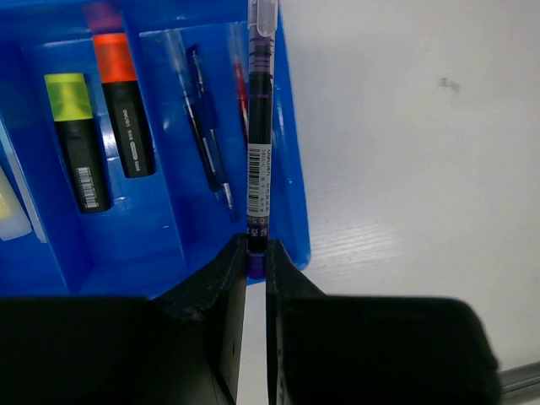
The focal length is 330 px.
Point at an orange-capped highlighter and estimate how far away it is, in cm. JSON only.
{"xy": [116, 69], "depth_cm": 23.8}
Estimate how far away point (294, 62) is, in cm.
28.7
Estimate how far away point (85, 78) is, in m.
0.249
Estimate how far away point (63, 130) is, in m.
0.241
